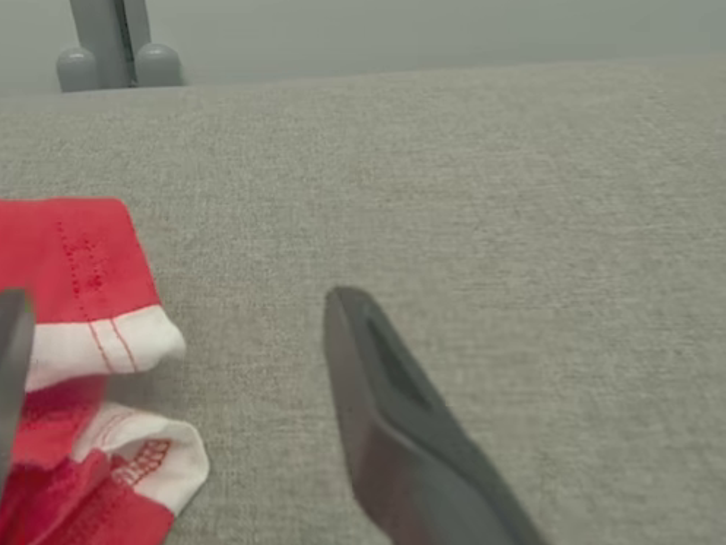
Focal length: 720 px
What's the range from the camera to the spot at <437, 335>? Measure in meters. about 0.189 m
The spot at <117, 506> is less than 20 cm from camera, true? yes
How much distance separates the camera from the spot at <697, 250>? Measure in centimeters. about 22.4 cm
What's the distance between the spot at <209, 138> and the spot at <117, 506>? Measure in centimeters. about 15.9 cm
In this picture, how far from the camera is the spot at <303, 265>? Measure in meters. about 0.205 m
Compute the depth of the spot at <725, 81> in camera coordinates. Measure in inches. about 12.1 in
